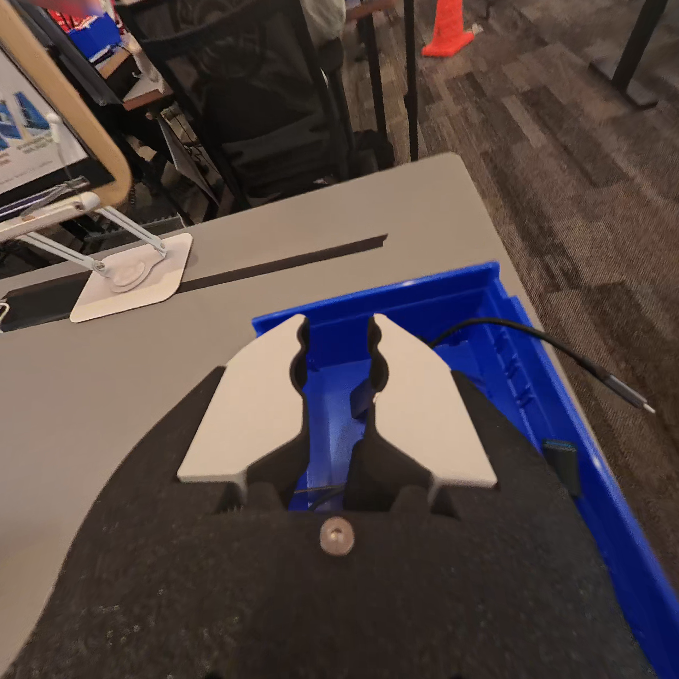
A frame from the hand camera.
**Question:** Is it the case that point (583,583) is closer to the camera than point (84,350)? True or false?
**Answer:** True

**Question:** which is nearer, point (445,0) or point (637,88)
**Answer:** Point (637,88)

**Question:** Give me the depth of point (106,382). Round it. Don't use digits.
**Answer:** Sixteen inches

